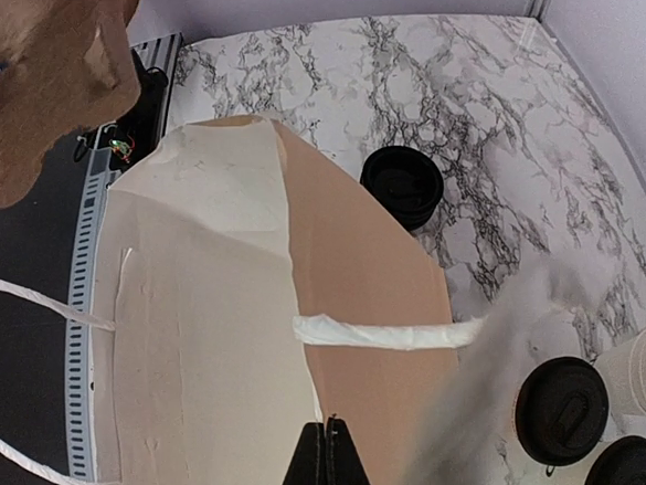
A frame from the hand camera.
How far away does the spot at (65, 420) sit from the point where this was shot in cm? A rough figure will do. 35
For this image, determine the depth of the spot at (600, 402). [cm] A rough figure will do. 23
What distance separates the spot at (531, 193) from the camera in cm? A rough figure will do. 44
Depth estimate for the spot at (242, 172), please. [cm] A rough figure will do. 18
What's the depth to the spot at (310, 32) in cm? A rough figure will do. 59
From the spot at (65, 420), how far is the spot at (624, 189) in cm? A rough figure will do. 82
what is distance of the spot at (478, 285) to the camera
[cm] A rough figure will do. 40
